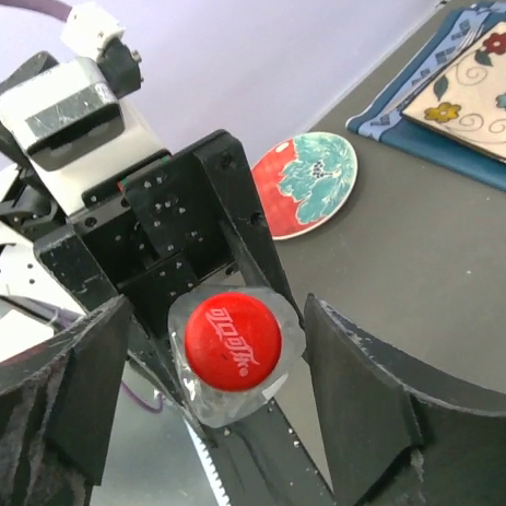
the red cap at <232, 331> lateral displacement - 5 mm right.
